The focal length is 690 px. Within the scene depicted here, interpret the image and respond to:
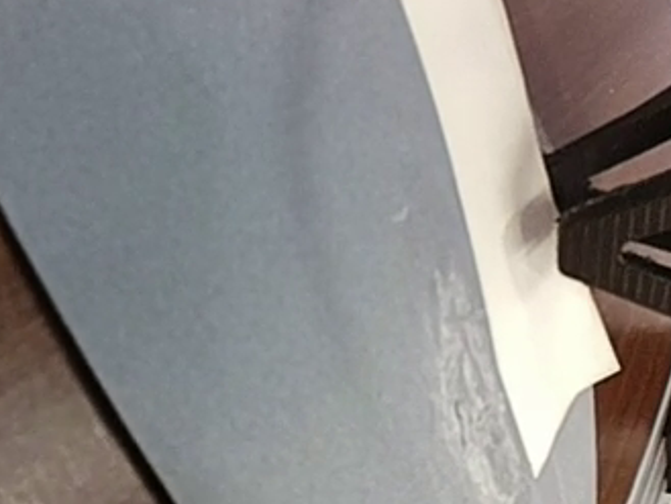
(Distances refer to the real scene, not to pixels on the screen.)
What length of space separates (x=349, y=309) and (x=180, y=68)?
0.049 m

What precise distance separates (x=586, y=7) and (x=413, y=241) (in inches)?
6.97

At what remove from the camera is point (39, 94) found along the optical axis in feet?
0.240

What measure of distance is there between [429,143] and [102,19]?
0.251 ft

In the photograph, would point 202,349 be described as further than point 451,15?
No

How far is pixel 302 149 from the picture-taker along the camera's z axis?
0.108 metres

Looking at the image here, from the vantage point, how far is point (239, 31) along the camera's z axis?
0.099 metres

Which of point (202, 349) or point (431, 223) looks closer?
point (202, 349)

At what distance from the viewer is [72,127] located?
0.251ft

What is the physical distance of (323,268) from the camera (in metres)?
0.110

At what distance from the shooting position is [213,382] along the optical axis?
92 millimetres

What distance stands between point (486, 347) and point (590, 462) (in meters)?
0.102

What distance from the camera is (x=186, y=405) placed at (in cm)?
8.8

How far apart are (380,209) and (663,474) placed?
12.04 inches

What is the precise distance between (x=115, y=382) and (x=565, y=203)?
0.143 meters

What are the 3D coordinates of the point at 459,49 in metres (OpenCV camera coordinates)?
(0.029, -0.046, 0.152)

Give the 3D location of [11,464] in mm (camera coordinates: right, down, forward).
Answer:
(-36, 24, 69)

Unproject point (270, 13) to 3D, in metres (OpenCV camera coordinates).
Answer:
(-0.010, -0.038, 0.105)

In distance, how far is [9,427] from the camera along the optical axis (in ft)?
0.226

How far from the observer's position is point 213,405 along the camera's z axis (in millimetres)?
91

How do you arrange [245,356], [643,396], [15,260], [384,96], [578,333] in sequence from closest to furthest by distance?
[15,260], [245,356], [384,96], [578,333], [643,396]

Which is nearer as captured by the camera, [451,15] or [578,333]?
[451,15]

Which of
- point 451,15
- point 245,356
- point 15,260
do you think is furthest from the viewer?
point 451,15
